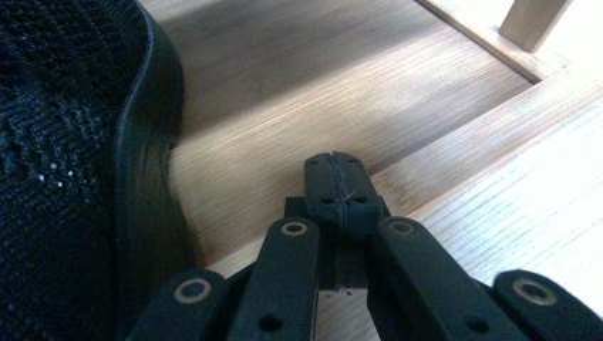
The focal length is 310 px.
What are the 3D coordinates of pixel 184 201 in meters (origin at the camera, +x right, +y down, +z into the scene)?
(-0.048, 0.012, 0.125)

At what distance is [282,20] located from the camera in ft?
0.583

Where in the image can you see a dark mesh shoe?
[64,176]

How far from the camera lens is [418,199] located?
4.55 inches

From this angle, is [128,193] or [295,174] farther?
[295,174]

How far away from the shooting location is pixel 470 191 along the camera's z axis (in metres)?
0.119

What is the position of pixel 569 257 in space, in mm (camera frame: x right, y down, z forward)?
(93, 30, 106)

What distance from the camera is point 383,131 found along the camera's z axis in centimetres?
13.6

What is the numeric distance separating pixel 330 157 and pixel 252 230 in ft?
0.140

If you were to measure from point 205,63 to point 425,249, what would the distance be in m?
0.147

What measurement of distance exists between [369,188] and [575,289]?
82 millimetres

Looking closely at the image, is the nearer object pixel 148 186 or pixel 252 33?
pixel 148 186

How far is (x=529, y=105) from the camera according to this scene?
13.1 centimetres

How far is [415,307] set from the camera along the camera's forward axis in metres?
0.053

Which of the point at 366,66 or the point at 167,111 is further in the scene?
the point at 366,66

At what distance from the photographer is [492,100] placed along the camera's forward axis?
139mm

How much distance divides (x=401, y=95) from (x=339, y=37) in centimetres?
5.1

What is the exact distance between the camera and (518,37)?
0.478 ft
